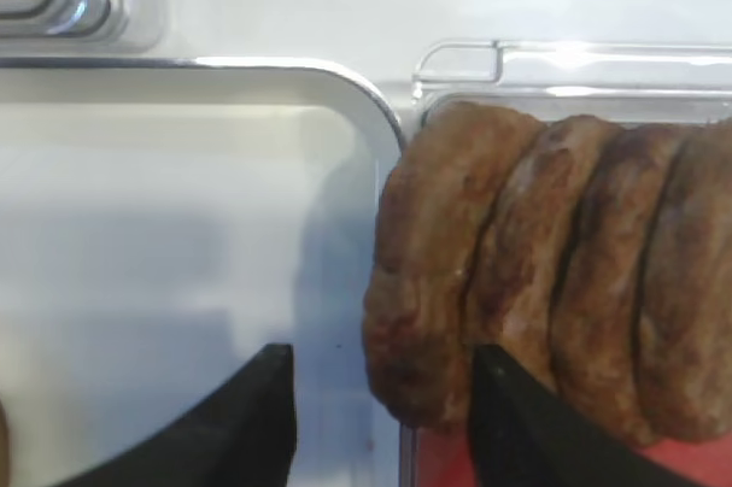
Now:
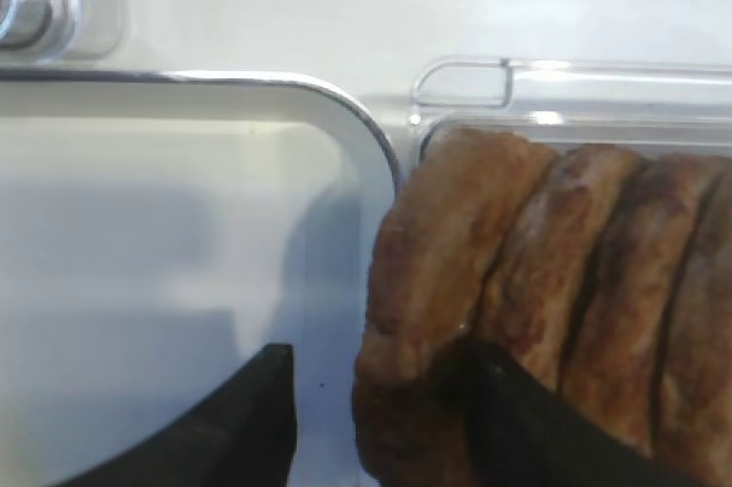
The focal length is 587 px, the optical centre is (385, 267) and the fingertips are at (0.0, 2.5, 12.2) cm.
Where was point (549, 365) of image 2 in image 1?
[540, 307]
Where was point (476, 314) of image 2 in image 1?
[473, 263]
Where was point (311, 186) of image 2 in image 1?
[328, 163]
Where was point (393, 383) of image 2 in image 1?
[397, 313]
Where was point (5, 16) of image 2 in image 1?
[75, 7]
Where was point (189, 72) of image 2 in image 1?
[221, 59]
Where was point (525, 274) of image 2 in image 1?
[515, 225]
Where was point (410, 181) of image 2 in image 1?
[412, 143]
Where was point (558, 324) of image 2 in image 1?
[547, 271]
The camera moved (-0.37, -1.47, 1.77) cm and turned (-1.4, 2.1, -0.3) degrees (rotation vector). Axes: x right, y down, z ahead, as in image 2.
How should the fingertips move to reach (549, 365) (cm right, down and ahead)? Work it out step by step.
Match in image 1: (540, 307)
Lens distortion: small
With the camera's turn undone = (540, 307) rotated by (1.4, -2.1, 0.3) degrees = (517, 293)
Disparity in y = 293 - 365 = -72 px
Pixels from centre = 293 - 267 = 26 px
Depth = (focal length * move down - pixels from centre * move ahead) / disparity = (587 * (-1.47) - 26 * 1.77) / (-72) = (-862.89 - 46.02) / (-72) = -908.91 / (-72) = 12.6 cm
Right of the camera = (x - centre x) * depth / focal length = (549 - 385) * 12.6 / 587 = 3.5 cm
Down from the camera = (y - centre y) * depth / focal length = (365 - 267) * 12.6 / 587 = 2.1 cm
From the fingertips = (right, down, depth) - fingertips = (3.5, 2.1, 12.6) - (0.0, 2.5, 12.2) = (3.5, -0.4, 0.4) cm
Between the fingers? maybe
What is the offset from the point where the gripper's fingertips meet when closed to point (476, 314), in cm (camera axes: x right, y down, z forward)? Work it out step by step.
Match in image 1: (473, 263)
Lens distortion: small
With the camera's turn undone = (473, 263) rotated by (1.4, -2.1, 0.3) degrees = (451, 249)
Disparity in y = 249 - 314 = -65 px
Pixels from centre = 249 - 267 = -18 px
Depth = (focal length * move down - pixels from centre * move ahead) / disparity = (587 * (-1.47) - (-18) * 1.77) / (-65) = (-862.89 - (-31.86)) / (-65) = -831.03 / (-65) = 12.8 cm
Right of the camera = (x - centre x) * depth / focal length = (476 - 385) * 12.8 / 587 = 2.0 cm
Down from the camera = (y - centre y) * depth / focal length = (314 - 267) * 12.8 / 587 = 1.0 cm
From the fingertips = (right, down, depth) - fingertips = (2.0, 1.0, 12.8) - (0.0, 2.5, 12.2) = (2.0, -1.5, 0.6) cm
Between the fingers? maybe
